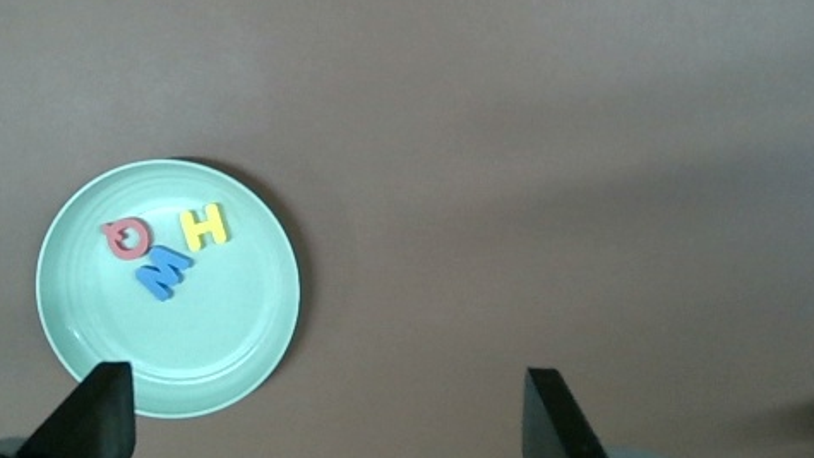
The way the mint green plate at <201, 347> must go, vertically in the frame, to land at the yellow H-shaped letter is up.
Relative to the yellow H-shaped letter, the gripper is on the right.
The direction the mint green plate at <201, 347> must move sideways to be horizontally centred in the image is right.
